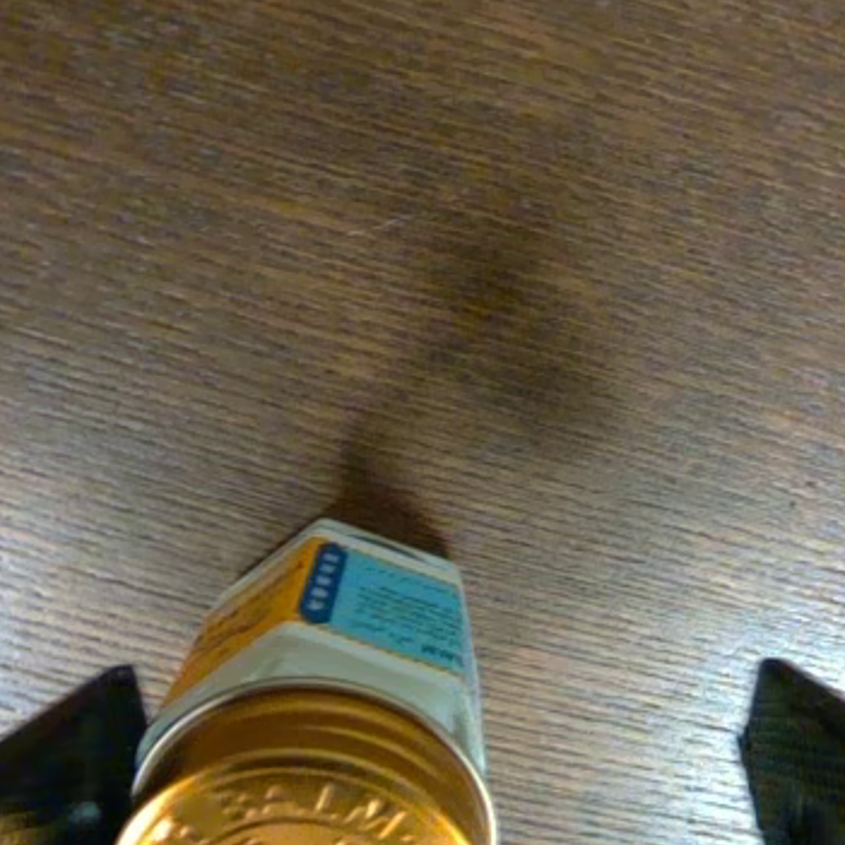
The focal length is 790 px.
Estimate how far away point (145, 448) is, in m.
0.120
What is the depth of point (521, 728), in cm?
13.6
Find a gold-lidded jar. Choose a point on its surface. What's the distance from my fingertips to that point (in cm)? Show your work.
Where the fingertips would meet: at (447, 704), depth ≈ 9.5 cm
Gold-lidded jar: at (299, 771), depth ≈ 7.6 cm
Forward = object depth - fingertip depth = 7.6 - 9.5 = -1.9 cm
Right of the fingertips ≈ -1.4 cm
Down from the fingertips ≈ 0.0 cm
Distance = sqrt(forward^2 + right^2 + down^2) = sqrt((-1.9)^2 + (-1.4)^2 + 0.0^2) = 2.4 cm
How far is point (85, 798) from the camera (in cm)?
7.9
